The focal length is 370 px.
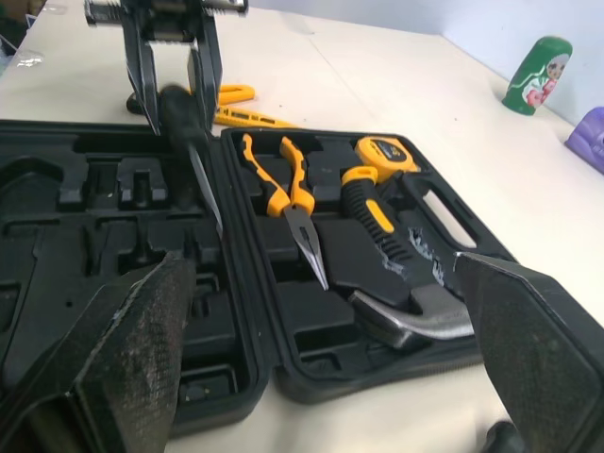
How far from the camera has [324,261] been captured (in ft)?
0.754

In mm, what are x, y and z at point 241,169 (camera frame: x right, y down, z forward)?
(-44, -45, 277)

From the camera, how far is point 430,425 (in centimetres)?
19.1

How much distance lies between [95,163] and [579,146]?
0.587 metres

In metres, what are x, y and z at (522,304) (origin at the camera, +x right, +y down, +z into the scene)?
(0.043, 0.014, 0.070)

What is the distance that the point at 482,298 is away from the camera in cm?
8.6

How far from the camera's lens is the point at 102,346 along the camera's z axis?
0.057 meters

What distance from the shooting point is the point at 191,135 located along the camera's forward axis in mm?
231

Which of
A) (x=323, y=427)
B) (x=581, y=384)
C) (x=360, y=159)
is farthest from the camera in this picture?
(x=360, y=159)

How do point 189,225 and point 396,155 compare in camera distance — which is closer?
point 189,225

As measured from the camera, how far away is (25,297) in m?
0.177

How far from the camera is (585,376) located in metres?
0.055

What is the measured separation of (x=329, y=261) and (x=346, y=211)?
0.063 metres

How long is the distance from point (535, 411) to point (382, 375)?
11.6 centimetres

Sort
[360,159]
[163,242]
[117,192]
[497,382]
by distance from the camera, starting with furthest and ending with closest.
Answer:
1. [360,159]
2. [117,192]
3. [163,242]
4. [497,382]

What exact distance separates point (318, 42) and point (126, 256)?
0.554 meters

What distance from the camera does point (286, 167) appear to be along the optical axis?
0.299 metres

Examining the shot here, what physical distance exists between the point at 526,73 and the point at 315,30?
363 millimetres

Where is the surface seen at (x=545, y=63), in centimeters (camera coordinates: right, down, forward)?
(36.9, -24.9, 54.6)

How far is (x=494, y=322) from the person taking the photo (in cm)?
8.0

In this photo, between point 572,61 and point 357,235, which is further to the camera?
point 572,61

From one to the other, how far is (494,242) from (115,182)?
278 millimetres
